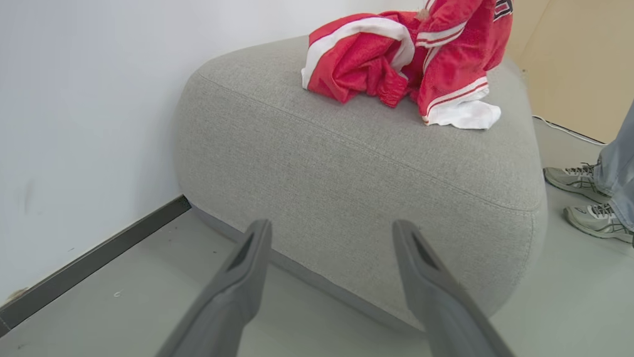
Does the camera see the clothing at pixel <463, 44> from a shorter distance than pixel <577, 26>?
yes
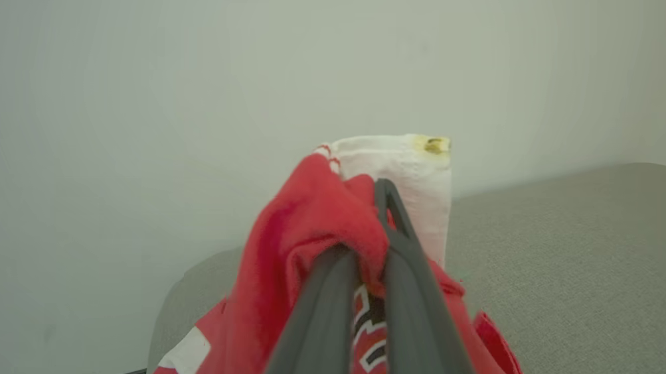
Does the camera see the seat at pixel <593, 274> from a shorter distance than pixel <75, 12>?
no
